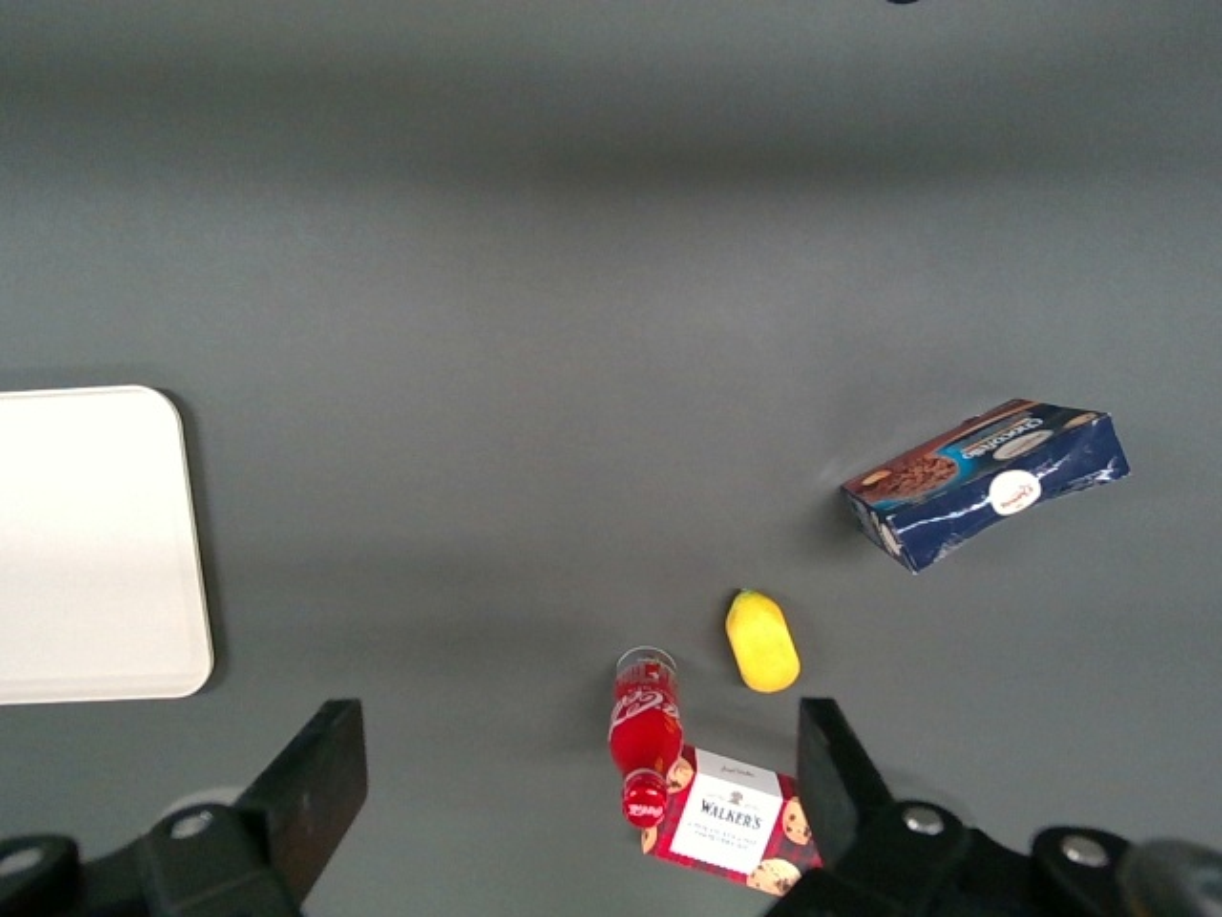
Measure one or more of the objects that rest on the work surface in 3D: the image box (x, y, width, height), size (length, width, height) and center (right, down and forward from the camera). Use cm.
- blue cookie box: [842, 401, 288, 172], [16.0, 6.6, 13.0], [24.9, 0.7, 52.7] cm
- red soda bottle: [609, 646, 75, 183], [4.7, 4.6, 18.1], [2.6, 18.7, 53.1] cm

